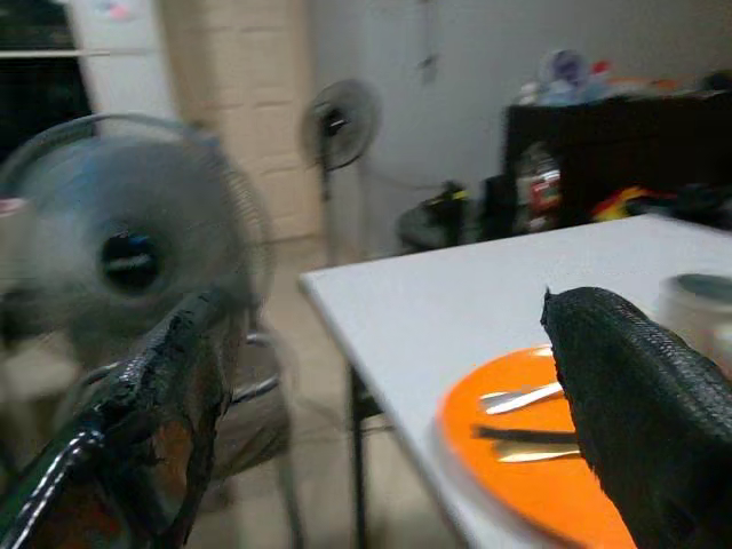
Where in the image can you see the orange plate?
(540, 494)

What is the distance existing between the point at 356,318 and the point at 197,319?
0.501 metres

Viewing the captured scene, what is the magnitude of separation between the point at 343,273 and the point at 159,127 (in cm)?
40.1

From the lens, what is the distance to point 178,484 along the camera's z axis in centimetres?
6.7

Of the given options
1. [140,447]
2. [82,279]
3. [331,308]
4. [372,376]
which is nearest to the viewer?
[140,447]

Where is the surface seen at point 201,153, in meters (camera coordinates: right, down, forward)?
(-0.286, -0.202, 0.792)

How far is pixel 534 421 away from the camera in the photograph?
1.143ft

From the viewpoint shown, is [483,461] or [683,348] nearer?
[683,348]

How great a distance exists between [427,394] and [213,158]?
1.931 feet

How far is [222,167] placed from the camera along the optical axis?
0.803 meters

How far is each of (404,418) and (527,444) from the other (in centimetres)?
9.9

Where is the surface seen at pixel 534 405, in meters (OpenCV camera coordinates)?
(0.132, 0.106, 0.363)

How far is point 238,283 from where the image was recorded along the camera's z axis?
81.5cm

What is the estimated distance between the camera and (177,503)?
0.067 meters

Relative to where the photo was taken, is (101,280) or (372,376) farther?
(101,280)

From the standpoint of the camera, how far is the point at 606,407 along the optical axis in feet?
0.251

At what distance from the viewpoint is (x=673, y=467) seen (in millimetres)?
62

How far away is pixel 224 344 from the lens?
0.087m
